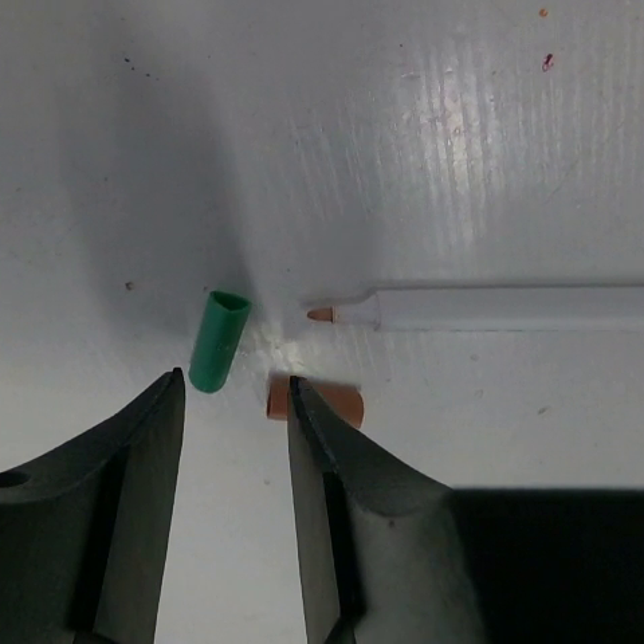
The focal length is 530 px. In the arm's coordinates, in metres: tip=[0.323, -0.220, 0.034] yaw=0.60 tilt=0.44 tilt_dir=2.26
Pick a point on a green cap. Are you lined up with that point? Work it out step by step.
Green cap: pixel (219, 340)
Where the gripper would land: (242, 351)
Offset right in the image ≈ -0.006 m
Offset up in the image ≈ 0.008 m
Image right, in the arm's axes = (cos(yaw), sin(yaw)) = (cos(0.60), sin(0.60)) = (0.825, 0.565)
Image up, in the arm's axes = (-sin(yaw), cos(yaw)) = (-0.565, 0.825)
Move = offset right × image right + offset up × image up = -0.006 × (0.825, 0.565) + 0.008 × (-0.565, 0.825) = (-0.009, 0.003) m
Target = tip + move = (0.323, -0.220) + (-0.009, 0.003) = (0.314, -0.217) m
Length of the move = √((-0.009)² + 0.003²) = 0.009 m
Lined up (within 0.02 m)? 0.009 < 0.02, so yes
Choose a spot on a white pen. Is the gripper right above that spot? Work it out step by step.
White pen: pixel (514, 307)
Where the gripper would land: (242, 351)
Offset right in the image ≈ 0.084 m
Offset up in the image ≈ 0.018 m
Image right, in the arm's axes = (cos(yaw), sin(yaw)) = (cos(0.60), sin(0.60)) = (0.825, 0.565)
Image up, in the arm's axes = (-sin(yaw), cos(yaw)) = (-0.565, 0.825)
Move = offset right × image right + offset up × image up = 0.084 × (0.825, 0.565) + 0.018 × (-0.565, 0.825) = (0.059, 0.062) m
Target = tip + move = (0.323, -0.220) + (0.059, 0.062) = (0.382, -0.158) m
Length of the move = √(0.059² + 0.062²) = 0.086 m
Lined up (within 0.02 m)? 0.086 ≥ 0.02, so no
